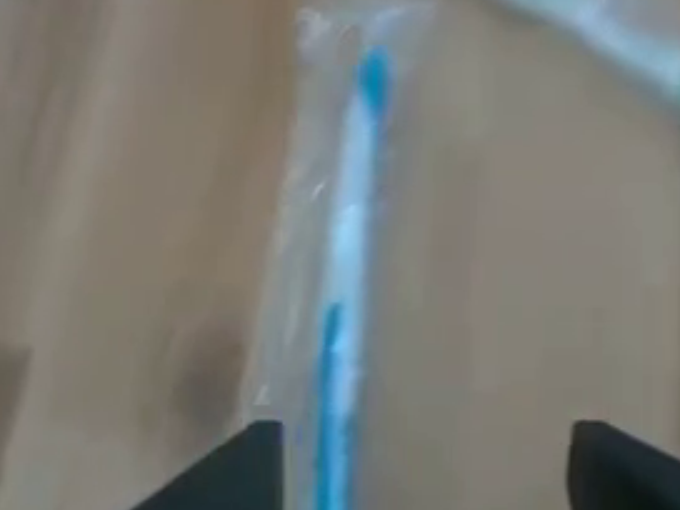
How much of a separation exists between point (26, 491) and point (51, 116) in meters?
0.081

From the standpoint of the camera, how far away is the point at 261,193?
176 mm

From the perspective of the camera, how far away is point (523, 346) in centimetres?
16.3

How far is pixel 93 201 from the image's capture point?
17.7cm

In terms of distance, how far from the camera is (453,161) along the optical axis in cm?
17.7

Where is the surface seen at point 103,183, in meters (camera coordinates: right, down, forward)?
(-0.051, -0.015, 0.178)

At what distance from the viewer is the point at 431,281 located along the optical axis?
0.553 feet

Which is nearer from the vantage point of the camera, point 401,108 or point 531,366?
point 531,366

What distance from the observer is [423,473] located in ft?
0.510

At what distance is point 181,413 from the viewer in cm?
16.1

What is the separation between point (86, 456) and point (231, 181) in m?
0.064

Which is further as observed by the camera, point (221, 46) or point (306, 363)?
point (221, 46)

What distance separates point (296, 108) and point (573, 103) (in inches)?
2.44

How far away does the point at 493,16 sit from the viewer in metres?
0.189

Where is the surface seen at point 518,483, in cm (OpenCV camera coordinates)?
(3.5, 4.5, 15.4)

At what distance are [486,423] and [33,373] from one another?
0.301 feet

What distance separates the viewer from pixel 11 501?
15.6cm

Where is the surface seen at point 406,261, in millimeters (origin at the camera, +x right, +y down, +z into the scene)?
(14, 1, 170)

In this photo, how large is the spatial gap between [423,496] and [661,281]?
0.219 ft

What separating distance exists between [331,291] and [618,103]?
7.7 centimetres
